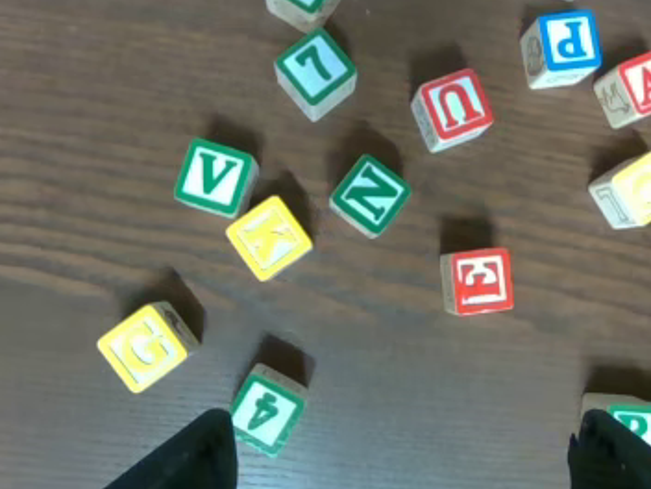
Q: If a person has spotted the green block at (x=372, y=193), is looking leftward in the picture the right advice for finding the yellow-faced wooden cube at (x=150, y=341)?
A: yes
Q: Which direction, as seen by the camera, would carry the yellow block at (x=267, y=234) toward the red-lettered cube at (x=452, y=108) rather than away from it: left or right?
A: right
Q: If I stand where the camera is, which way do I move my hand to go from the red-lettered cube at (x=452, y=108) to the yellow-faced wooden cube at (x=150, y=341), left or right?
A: left
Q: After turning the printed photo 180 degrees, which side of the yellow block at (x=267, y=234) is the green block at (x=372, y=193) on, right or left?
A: left
